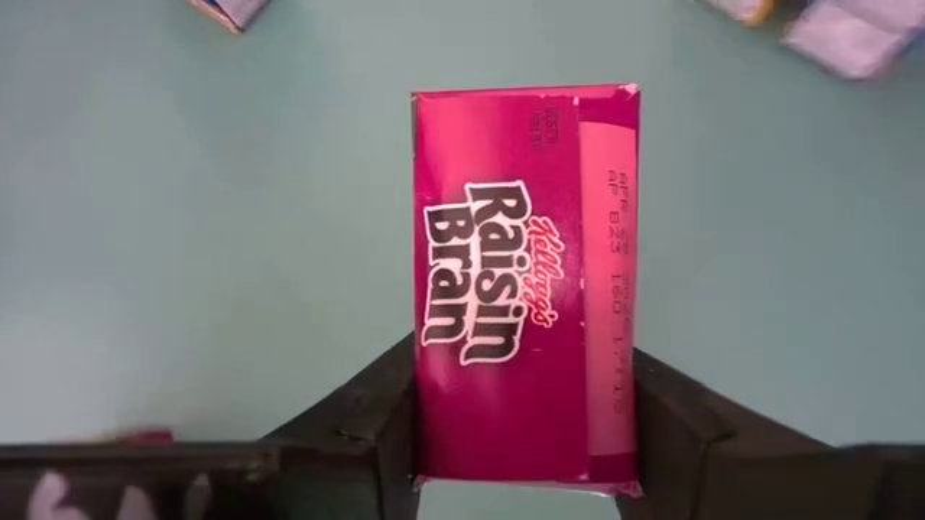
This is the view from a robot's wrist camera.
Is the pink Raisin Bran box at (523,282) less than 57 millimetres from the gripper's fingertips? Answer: Yes
